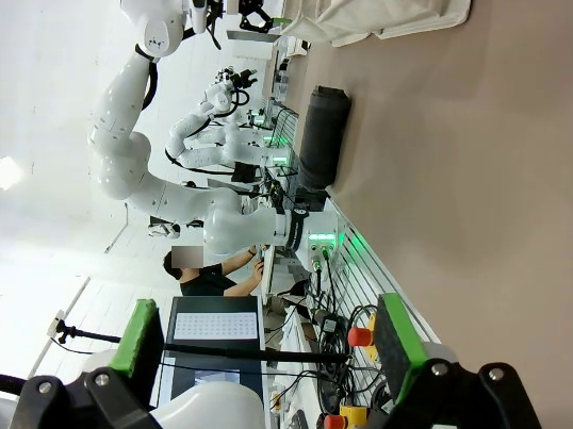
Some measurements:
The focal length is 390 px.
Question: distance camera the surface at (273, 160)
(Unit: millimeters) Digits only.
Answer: 2195

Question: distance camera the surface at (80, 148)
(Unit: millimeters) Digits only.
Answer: 4220

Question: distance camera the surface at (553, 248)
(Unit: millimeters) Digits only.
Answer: 230

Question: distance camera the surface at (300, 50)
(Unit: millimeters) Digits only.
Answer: 2135

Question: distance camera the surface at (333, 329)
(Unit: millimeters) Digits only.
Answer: 1005

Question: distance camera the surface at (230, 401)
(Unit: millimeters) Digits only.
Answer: 408

